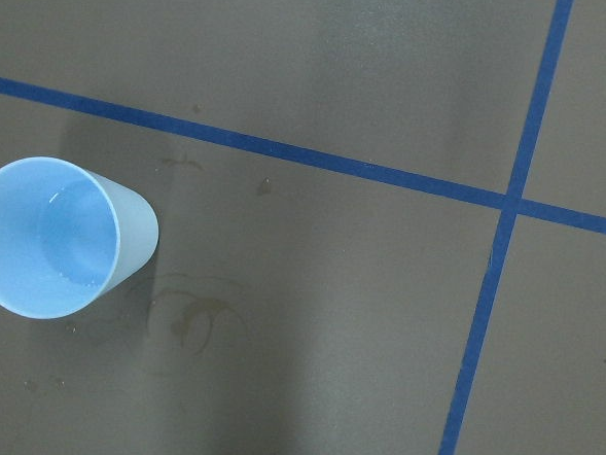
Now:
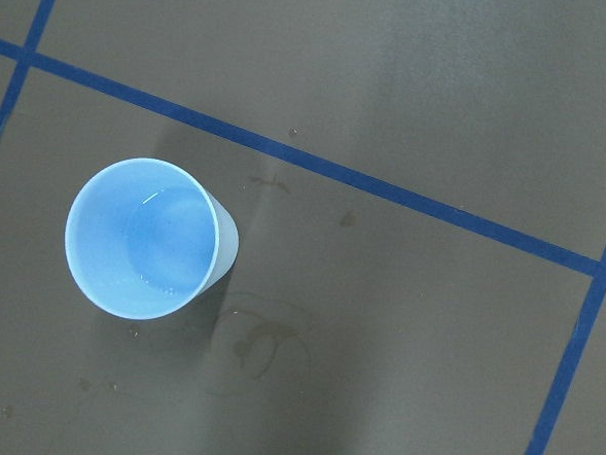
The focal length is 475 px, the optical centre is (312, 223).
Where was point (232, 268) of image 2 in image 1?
[156, 251]
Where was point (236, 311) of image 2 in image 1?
[167, 293]
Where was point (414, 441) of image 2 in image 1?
[354, 387]
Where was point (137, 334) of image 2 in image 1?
[74, 329]
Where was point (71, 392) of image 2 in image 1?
[19, 395]
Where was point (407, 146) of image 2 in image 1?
[311, 107]
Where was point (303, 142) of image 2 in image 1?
[207, 117]
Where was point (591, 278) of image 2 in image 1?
[499, 211]
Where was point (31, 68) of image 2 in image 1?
out of view
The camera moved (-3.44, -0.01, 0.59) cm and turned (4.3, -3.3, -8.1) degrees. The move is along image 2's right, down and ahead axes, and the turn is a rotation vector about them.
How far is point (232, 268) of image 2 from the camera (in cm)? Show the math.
In image 1: (156, 251)
Lens distortion: small
Corrected for the turn = (156, 251) rotated by (-4.3, 3.3, 8.1) degrees = (180, 266)
Disparity in x = 180 - 232 = -52 px
Pixels from centre = 180 - 312 = -132 px
Depth = (focal length * move right - pixels from centre * move ahead) / disparity = (475 * (-3.44) - (-132) * 0.59) / (-52) = (-1634 - (-77.88)) / (-52) = -1556.12 / (-52) = 29.9 cm
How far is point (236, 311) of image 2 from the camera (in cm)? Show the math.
In image 1: (167, 293)
Lens distortion: small
Corrected for the turn = (167, 293) rotated by (-4.3, 3.3, 8.1) degrees = (184, 309)
Disparity in x = 184 - 236 = -52 px
Pixels from centre = 184 - 312 = -128 px
Depth = (focal length * move right - pixels from centre * move ahead) / disparity = (475 * (-3.44) - (-128) * 0.59) / (-52) = (-1634 - (-75.52)) / (-52) = -1558.48 / (-52) = 30.0 cm
